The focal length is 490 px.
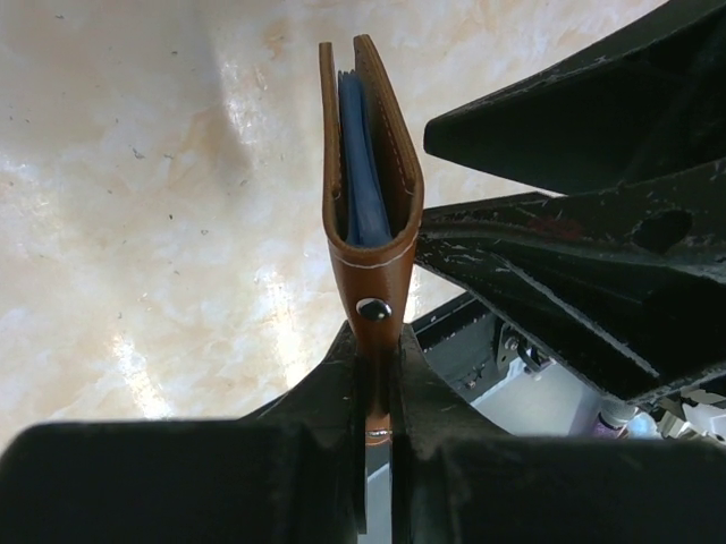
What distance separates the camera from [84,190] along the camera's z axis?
18.8cm

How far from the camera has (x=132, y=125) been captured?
186 mm

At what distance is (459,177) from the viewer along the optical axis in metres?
0.31

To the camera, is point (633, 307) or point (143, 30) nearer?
point (633, 307)

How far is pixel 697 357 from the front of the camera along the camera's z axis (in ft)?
0.32

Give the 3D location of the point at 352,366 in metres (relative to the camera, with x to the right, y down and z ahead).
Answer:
(-0.002, 0.020, 0.104)

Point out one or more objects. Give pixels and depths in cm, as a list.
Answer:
- wallet (371, 215): 9.4 cm

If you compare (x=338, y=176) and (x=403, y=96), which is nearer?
(x=338, y=176)

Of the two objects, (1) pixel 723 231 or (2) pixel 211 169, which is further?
(2) pixel 211 169

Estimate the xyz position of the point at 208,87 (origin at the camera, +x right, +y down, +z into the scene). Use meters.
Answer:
(-0.061, -0.073, 0.195)

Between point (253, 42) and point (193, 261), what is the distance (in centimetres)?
10.0

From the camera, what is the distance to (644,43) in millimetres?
105

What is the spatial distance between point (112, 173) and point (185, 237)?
0.138 feet

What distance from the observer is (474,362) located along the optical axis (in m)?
0.45

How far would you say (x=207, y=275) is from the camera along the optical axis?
0.785ft

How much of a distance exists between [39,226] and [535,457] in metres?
0.20

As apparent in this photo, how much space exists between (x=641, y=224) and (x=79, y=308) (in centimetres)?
21.2

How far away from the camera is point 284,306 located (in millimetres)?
279
